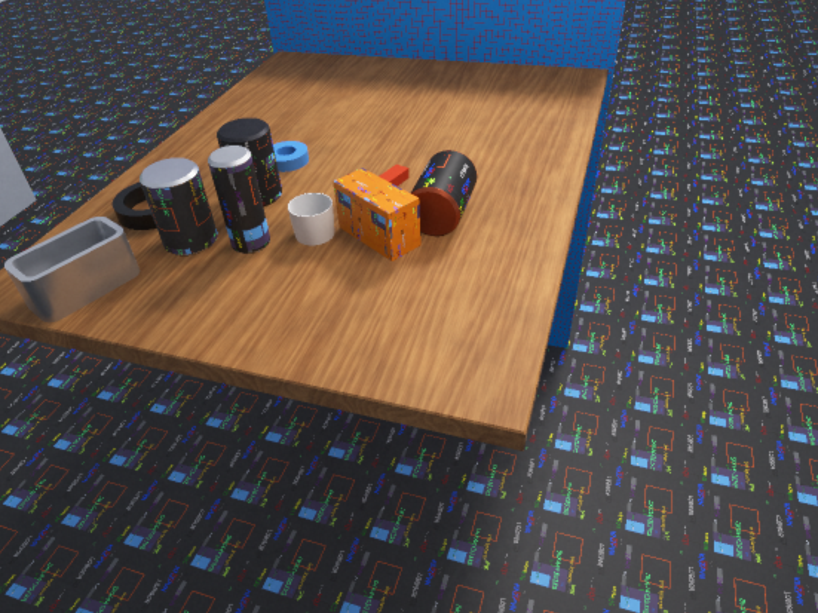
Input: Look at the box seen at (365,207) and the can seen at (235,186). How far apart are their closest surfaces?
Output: approximately 95 mm
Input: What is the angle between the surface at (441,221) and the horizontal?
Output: approximately 90°
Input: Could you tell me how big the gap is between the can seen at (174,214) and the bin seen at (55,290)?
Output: approximately 43 mm
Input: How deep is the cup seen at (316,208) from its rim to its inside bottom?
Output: approximately 43 mm
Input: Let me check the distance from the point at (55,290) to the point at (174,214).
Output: approximately 166 mm
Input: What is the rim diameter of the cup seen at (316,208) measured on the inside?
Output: approximately 57 mm
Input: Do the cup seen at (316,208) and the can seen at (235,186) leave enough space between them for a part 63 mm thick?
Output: no
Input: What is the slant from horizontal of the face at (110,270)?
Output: approximately 90°
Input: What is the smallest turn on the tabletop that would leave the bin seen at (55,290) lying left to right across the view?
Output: approximately 50°
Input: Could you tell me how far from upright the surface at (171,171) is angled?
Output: approximately 90°
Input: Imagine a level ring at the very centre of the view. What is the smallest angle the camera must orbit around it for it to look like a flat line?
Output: approximately 40°
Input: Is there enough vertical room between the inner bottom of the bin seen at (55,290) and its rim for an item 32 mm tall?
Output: yes
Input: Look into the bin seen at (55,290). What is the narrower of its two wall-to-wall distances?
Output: approximately 54 mm
